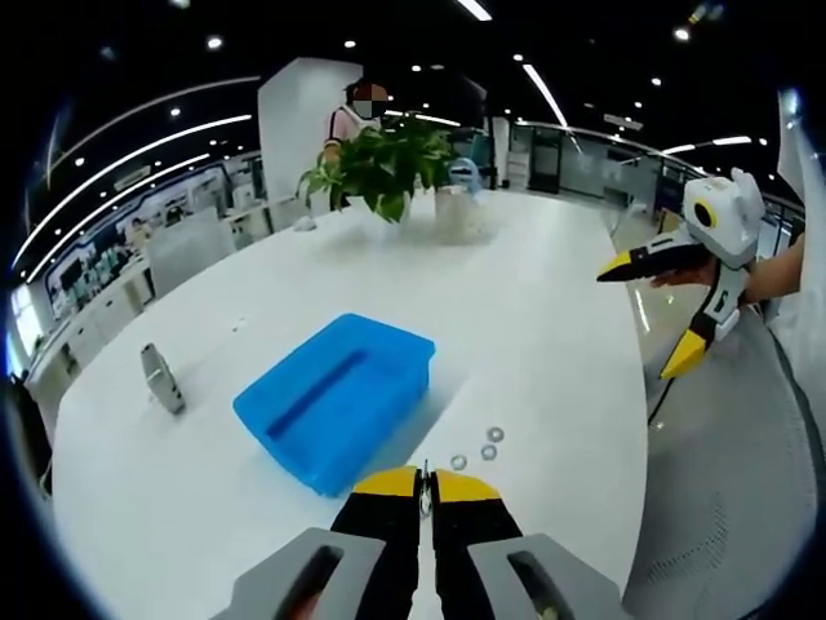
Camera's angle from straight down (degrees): 58 deg
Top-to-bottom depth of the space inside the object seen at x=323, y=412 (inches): 2.0 in
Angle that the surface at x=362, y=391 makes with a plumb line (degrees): 89 deg
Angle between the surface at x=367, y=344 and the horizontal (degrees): 82 deg
